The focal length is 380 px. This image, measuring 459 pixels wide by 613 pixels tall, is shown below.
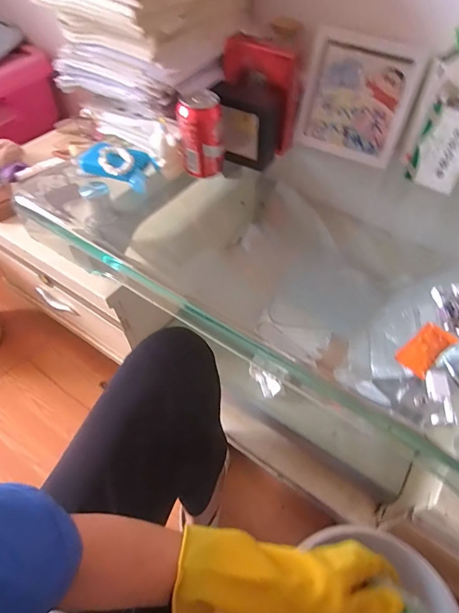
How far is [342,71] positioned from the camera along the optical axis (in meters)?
0.609

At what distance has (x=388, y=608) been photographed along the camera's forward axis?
363mm

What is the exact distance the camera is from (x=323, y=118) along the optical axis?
0.646m

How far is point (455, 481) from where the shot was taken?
43.0cm

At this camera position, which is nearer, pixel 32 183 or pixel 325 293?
pixel 32 183

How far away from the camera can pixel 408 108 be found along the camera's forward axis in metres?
0.587

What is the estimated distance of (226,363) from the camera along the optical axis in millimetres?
775

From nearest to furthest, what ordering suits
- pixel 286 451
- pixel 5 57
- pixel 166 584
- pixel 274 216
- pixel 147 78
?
pixel 166 584 < pixel 147 78 < pixel 286 451 < pixel 274 216 < pixel 5 57

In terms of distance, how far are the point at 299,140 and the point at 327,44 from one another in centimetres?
14.5

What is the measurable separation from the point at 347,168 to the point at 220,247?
1.118 feet

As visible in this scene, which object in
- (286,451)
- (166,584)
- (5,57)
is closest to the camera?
(166,584)

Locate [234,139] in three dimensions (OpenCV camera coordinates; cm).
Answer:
(1.2, -29.2, 67.5)

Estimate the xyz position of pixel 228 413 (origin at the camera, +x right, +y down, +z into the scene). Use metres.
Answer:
(0.001, 0.222, 0.784)

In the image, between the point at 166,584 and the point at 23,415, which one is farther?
the point at 23,415

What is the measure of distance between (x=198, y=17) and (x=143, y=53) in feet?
0.313

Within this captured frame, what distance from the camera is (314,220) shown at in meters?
0.868

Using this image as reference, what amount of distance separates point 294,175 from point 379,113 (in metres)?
0.249

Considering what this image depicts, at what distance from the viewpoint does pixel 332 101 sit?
62.6 centimetres

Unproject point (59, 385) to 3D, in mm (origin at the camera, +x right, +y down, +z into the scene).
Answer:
(-403, 193, 951)

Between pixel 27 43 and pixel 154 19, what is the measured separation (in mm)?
801

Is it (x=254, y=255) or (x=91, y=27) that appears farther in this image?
(x=254, y=255)

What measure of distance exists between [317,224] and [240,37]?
0.399 metres

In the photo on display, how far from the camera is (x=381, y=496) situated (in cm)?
66.5
